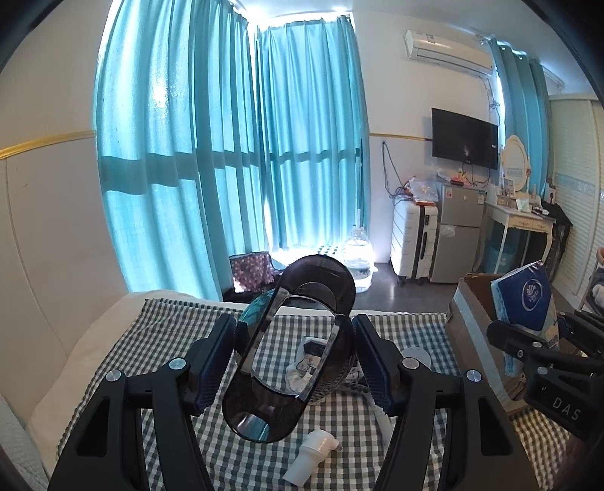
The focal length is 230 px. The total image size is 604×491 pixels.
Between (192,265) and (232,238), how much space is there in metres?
0.646

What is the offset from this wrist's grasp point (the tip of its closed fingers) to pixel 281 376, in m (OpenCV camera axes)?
(-0.021, 0.184, 0.266)

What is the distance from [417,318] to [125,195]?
1.005 m

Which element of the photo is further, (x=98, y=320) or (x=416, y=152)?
(x=416, y=152)

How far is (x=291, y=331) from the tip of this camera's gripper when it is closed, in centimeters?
39.2

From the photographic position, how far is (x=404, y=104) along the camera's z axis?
4.707 ft

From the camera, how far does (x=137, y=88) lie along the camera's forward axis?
1.846 ft

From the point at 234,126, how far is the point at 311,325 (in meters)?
1.486

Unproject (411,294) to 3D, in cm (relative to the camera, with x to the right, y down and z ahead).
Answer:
(88.3, 25.9, 156.9)

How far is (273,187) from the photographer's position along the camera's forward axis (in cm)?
204.0

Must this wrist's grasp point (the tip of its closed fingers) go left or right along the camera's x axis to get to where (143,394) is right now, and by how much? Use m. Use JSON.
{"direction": "left", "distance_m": 0.051}

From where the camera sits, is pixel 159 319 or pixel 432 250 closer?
pixel 159 319

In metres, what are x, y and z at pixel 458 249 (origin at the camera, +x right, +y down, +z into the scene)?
(1.258, -0.074, 1.442)

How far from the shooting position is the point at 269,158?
1.925 m

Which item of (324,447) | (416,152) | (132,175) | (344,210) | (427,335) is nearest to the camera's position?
(324,447)

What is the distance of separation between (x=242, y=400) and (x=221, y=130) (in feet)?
5.110

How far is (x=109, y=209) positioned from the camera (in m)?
0.649

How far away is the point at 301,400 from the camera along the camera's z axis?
0.088m

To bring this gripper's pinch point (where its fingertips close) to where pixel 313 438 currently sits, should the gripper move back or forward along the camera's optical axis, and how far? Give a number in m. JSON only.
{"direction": "forward", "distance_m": 0.126}

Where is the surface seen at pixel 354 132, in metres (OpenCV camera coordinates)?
(0.516, -1.068, 1.704)

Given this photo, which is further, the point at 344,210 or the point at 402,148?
the point at 344,210

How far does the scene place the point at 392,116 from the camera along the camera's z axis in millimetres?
1514

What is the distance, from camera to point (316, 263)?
0.381 ft

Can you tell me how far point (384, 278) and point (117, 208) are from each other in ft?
5.984

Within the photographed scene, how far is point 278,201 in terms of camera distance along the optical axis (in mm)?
2089

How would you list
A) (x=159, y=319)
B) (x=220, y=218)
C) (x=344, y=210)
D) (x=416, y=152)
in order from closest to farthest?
1. (x=159, y=319)
2. (x=220, y=218)
3. (x=416, y=152)
4. (x=344, y=210)

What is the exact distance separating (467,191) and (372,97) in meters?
1.052
